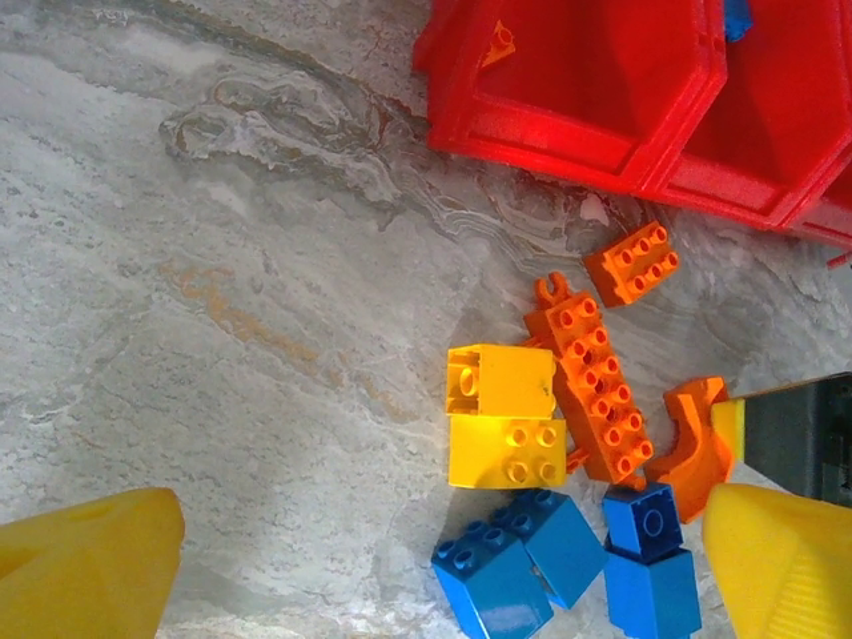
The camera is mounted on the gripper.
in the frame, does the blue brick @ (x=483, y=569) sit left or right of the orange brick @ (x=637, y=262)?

left

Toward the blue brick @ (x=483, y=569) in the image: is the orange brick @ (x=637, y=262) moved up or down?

down

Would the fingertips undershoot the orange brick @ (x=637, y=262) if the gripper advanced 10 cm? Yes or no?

Yes

